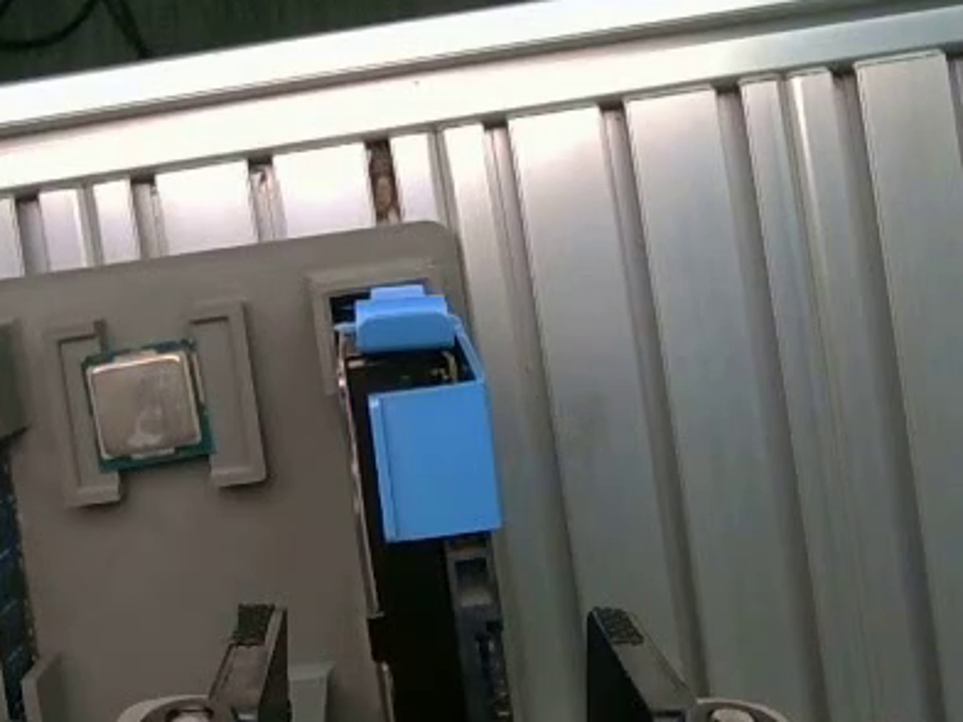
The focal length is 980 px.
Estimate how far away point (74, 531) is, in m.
0.320
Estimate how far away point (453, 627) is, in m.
0.172
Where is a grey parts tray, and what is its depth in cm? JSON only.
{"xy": [143, 558], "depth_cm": 32.0}
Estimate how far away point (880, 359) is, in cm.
32.9
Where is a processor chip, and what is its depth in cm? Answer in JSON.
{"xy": [148, 416], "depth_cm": 30.6}
